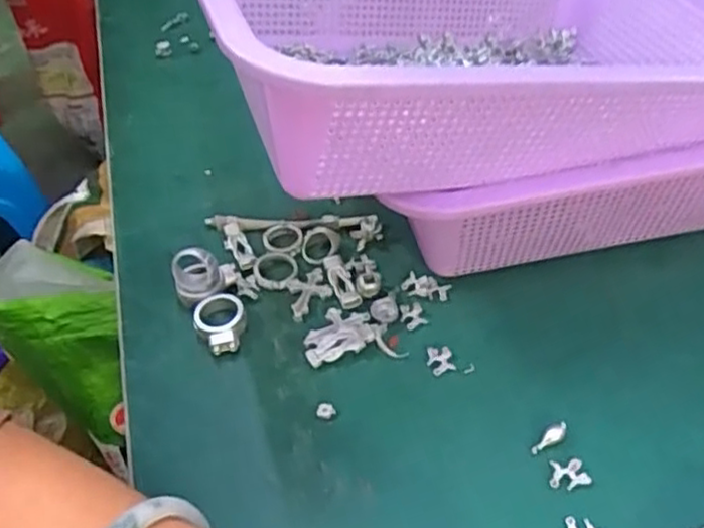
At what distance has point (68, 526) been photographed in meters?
0.236

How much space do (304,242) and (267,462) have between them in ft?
0.442

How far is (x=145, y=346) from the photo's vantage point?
36.2cm

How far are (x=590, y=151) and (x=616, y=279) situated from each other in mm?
91

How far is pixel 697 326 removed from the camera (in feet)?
1.119

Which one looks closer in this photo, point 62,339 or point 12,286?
point 62,339

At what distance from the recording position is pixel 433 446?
12.20 inches

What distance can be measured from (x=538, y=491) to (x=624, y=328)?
0.101 m

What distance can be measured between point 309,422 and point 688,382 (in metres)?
0.175

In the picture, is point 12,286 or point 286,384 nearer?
point 286,384

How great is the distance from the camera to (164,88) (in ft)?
1.750

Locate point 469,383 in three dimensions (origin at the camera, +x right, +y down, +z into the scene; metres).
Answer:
(0.056, 0.057, 0.330)

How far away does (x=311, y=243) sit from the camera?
0.397 meters

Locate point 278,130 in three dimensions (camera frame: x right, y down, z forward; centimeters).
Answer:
(-2.6, -4.7, 24.3)

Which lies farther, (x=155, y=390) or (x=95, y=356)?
(x=95, y=356)

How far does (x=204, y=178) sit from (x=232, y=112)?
0.069 m

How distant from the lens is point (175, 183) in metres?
0.448

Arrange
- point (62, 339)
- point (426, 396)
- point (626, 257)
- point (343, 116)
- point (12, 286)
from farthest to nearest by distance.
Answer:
point (12, 286)
point (62, 339)
point (626, 257)
point (426, 396)
point (343, 116)

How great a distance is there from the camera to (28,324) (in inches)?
20.14

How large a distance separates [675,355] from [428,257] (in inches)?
5.02

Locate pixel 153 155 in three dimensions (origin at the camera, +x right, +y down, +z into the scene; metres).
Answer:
(-0.136, -0.074, 0.474)

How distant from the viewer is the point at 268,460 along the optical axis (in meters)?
0.308

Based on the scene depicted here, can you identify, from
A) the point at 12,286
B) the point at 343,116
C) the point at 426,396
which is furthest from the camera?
the point at 12,286
